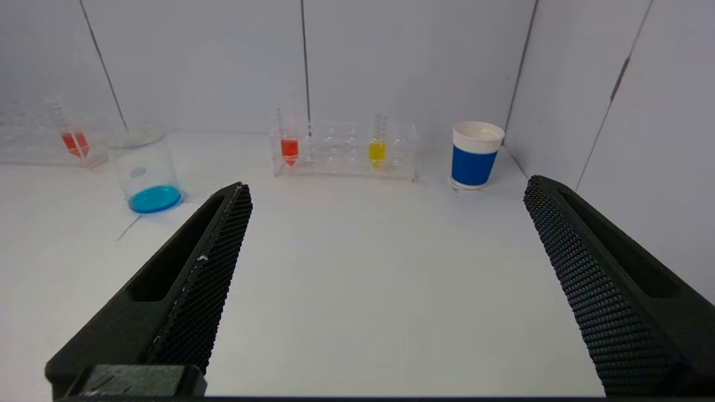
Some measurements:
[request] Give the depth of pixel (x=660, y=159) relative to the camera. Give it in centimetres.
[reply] 33.1 cm
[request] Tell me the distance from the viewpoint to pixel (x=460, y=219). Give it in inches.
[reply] 20.5 in
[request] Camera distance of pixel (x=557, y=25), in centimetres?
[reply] 53.5 cm
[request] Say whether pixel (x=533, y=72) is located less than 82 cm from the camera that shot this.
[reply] Yes
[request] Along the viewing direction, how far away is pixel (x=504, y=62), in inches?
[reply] 26.0 in
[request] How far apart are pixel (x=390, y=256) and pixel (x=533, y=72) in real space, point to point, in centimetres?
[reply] 41.8 cm
